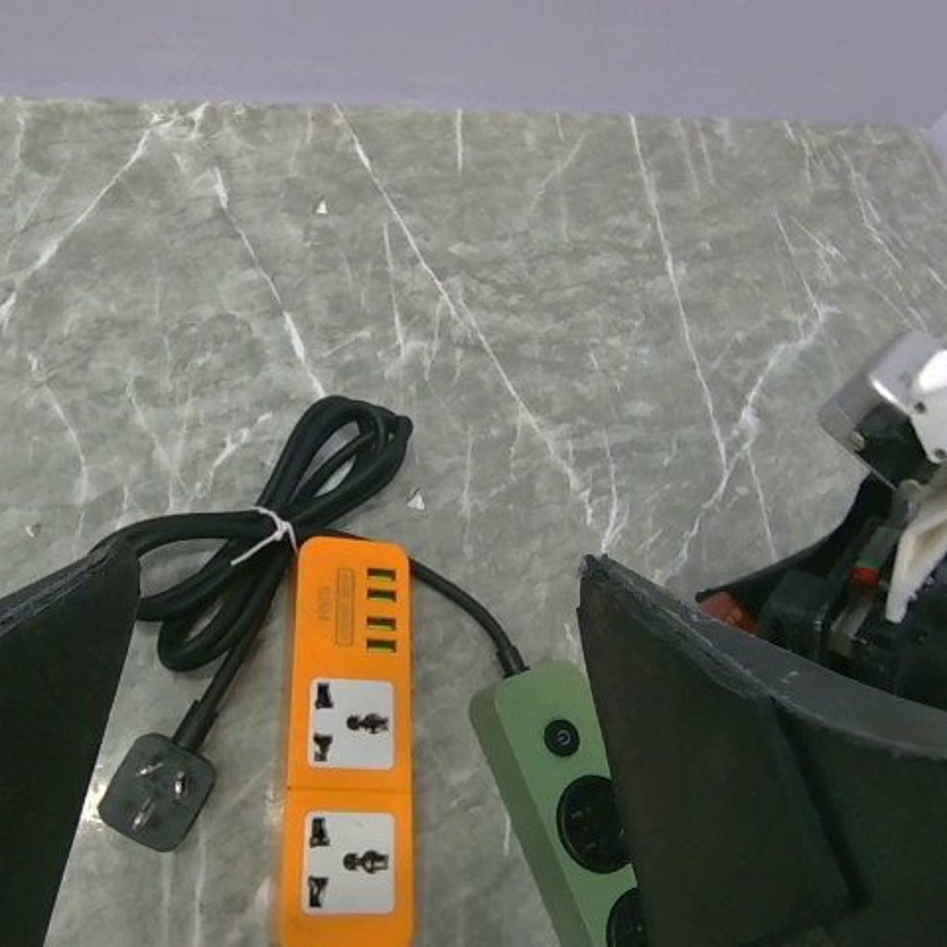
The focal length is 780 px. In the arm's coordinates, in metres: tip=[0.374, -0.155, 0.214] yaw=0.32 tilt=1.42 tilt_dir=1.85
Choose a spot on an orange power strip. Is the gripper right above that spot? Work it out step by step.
Orange power strip: at (346, 882)
Going straight down, the gripper lands at: (244, 757)
Error right in the image ≈ 0.038 m
Error up in the image ≈ -0.046 m
Image right, in the arm's axes = (cos(yaw), sin(yaw)) = (cos(0.32), sin(0.32)) = (0.949, 0.315)
Image up, in the arm's axes = (-sin(yaw), cos(yaw)) = (-0.315, 0.949)
Move = error right × image right + error up × image up = 0.038 × (0.949, 0.315) + (-0.046) × (-0.315, 0.949) = (0.051, -0.032) m
New position = tip + move = (0.374, -0.155) + (0.051, -0.032) = (0.425, -0.187) m
Distance to move = √(0.051² + (-0.032)²) = 0.060 m
Lined up (within 0.02 m)? 0.060 ≥ 0.02, so no
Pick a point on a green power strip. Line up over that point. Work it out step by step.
Green power strip: at (535, 721)
Going straight down, the gripper lands at: (244, 757)
Error right in the image ≈ 0.117 m
Error up in the image ≈ 0.016 m
Image right, in the arm's axes = (cos(yaw), sin(yaw)) = (cos(0.32), sin(0.32)) = (0.949, 0.315)
Image up, in the arm's axes = (-sin(yaw), cos(yaw)) = (-0.315, 0.949)
Move = error right × image right + error up × image up = 0.117 × (0.949, 0.315) + 0.016 × (-0.315, 0.949) = (0.106, 0.052) m
New position = tip + move = (0.374, -0.155) + (0.106, 0.052) = (0.480, -0.103) m
Distance to move = √(0.106² + 0.052²) = 0.118 m
Lined up before moving (within 0.02 m)? 0.118 ≥ 0.02, so no
